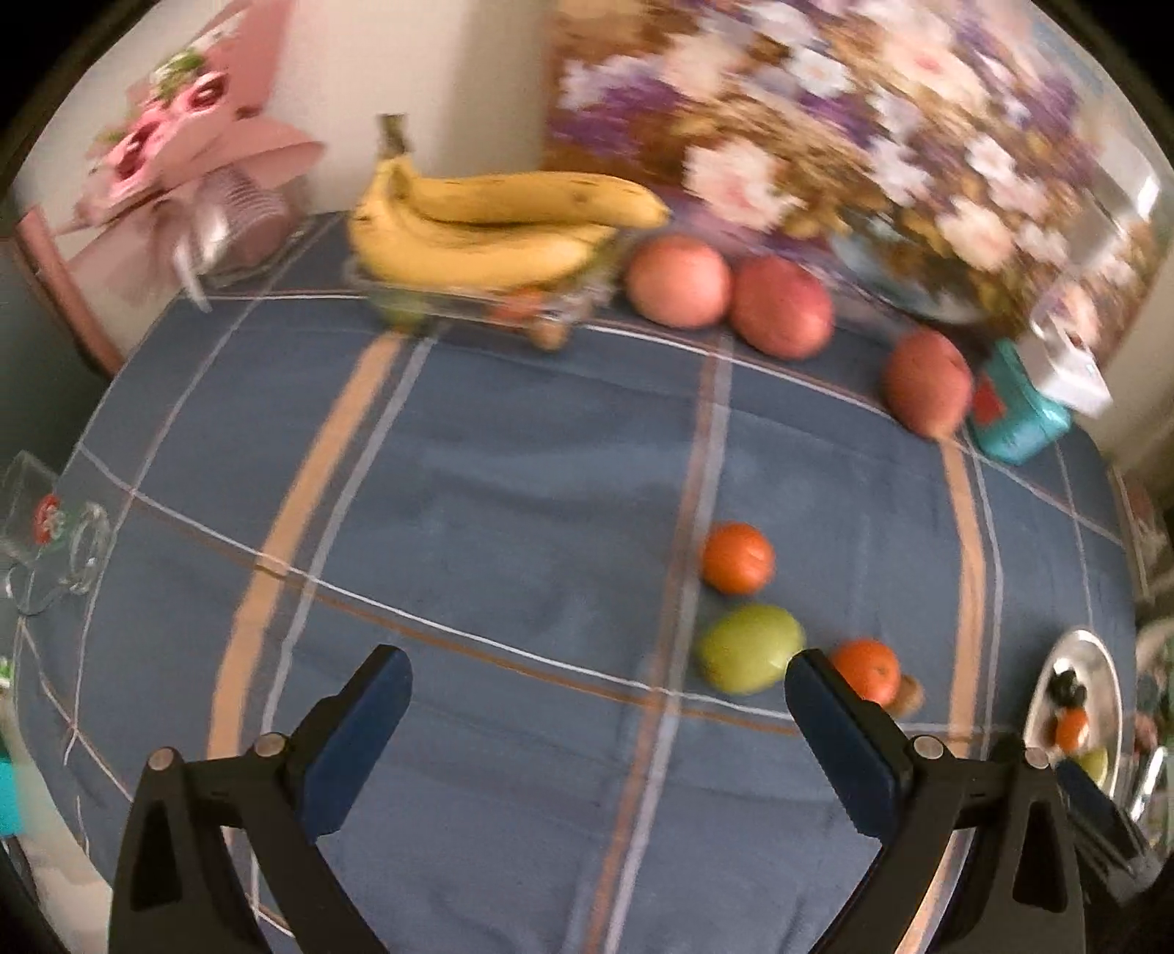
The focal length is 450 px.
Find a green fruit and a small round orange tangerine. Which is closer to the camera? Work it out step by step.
Green fruit: at (748, 650), depth ≈ 18.6 cm
Small round orange tangerine: at (735, 558), depth ≈ 21.0 cm
Comparison: 18.6 < 21.0
Closer: green fruit
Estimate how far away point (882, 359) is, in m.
0.321
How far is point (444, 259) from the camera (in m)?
0.237
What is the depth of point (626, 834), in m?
0.175
